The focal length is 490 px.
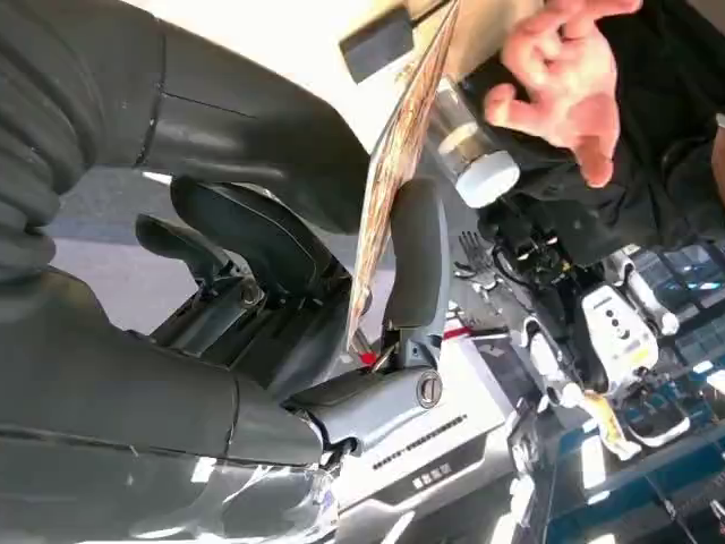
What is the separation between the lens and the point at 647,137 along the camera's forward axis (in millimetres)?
683

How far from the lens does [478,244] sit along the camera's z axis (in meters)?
2.016

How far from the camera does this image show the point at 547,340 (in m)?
1.804

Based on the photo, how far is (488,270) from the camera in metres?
1.946

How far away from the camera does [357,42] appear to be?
17.61 inches

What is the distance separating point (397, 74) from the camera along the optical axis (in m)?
0.532

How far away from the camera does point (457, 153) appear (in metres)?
0.505
